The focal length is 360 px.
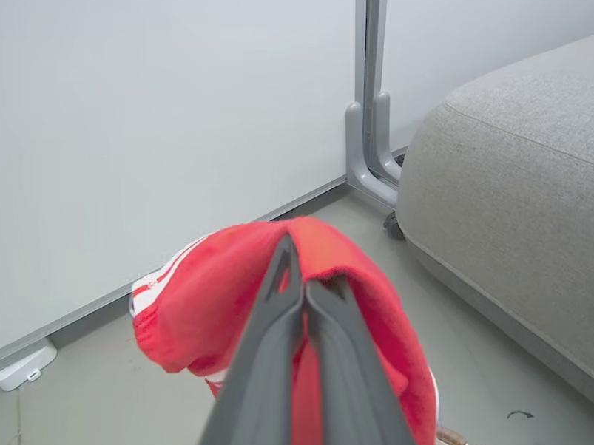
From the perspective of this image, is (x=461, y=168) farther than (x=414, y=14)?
No

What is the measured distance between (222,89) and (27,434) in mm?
596

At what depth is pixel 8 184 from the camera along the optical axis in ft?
1.528

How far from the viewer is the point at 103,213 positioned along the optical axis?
0.556 metres

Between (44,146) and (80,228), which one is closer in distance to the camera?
(44,146)

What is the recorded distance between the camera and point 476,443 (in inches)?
18.01

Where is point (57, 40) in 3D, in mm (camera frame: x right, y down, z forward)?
(-278, -212, 421)

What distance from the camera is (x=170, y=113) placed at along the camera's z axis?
1.757ft

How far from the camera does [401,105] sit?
0.811 metres

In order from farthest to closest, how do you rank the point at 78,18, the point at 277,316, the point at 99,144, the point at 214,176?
the point at 214,176
the point at 99,144
the point at 78,18
the point at 277,316

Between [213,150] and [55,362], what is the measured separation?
45.5 cm

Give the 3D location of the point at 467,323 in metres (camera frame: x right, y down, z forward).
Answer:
(0.287, 0.170, 0.591)

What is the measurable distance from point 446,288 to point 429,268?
82mm

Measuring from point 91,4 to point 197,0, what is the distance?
13.0cm

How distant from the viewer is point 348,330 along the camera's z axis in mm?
69

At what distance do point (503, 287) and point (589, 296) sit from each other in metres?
0.104

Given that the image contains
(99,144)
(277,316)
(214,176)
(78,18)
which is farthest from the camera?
(214,176)

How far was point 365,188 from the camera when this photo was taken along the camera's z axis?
80.6cm

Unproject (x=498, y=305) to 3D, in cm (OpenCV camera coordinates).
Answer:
(27.4, 11.3, 47.6)

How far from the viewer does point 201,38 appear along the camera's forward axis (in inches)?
19.93

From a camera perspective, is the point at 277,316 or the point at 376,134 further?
the point at 376,134

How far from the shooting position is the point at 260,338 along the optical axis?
0.228 feet

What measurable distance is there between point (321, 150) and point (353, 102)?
11.6 centimetres
